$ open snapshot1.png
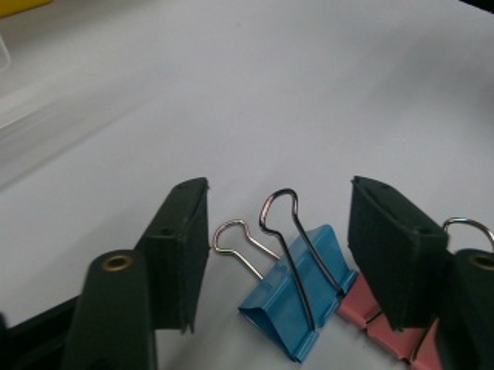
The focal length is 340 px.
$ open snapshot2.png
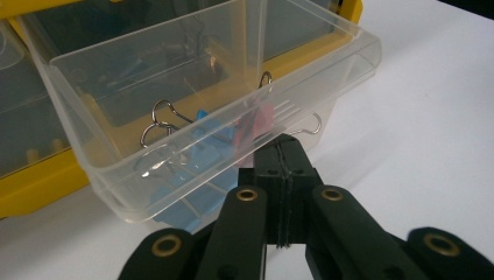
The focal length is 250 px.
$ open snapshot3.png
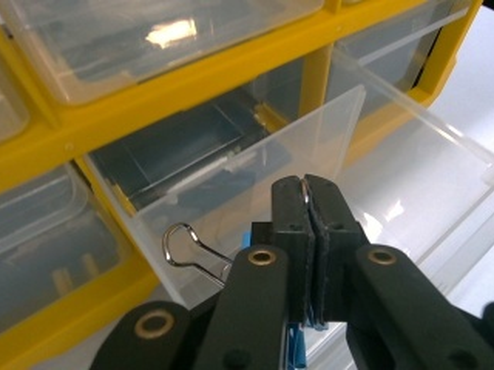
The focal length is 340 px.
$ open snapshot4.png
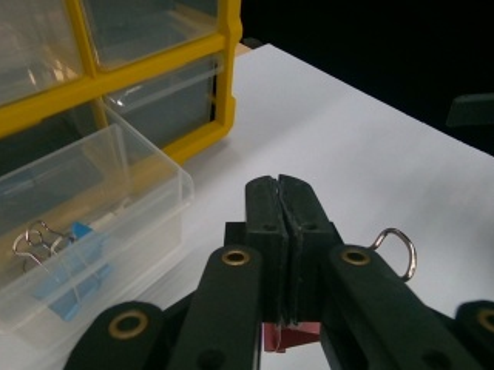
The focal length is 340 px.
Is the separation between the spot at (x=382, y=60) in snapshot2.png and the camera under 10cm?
no

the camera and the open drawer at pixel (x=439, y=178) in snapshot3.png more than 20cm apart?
yes

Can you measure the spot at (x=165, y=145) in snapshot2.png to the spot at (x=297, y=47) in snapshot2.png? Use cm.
about 20.3cm

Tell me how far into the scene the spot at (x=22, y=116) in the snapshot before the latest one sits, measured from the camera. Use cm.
about 10.2cm

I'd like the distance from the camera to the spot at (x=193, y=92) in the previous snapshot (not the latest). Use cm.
about 12.7cm

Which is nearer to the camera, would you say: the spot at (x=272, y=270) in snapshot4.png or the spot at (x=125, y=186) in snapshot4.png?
the spot at (x=272, y=270) in snapshot4.png

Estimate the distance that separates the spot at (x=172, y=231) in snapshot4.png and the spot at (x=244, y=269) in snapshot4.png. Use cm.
about 18.1cm

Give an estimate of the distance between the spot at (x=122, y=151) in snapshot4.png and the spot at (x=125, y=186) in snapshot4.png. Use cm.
about 3.8cm

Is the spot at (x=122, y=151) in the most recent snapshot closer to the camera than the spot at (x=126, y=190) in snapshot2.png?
no

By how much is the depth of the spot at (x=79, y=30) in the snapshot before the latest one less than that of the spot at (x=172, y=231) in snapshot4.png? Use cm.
14.4cm

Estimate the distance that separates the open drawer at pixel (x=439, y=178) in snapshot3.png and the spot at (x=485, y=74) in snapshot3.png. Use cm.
about 15.5cm

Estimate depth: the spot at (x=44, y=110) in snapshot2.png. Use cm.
about 14.1cm

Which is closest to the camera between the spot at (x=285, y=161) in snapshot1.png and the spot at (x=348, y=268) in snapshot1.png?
the spot at (x=348, y=268) in snapshot1.png

